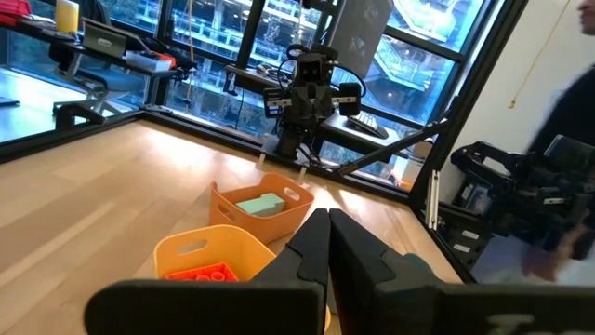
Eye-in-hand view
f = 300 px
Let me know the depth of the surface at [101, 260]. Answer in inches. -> About 13.0 in.
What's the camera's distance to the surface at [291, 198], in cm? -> About 50.0 cm.
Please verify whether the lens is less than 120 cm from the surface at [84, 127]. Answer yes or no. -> Yes.
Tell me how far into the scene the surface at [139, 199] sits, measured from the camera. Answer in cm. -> Looks like 43.6 cm.
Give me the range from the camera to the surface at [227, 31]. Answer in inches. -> That's 129.2 in.
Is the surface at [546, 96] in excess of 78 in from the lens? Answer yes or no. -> Yes.
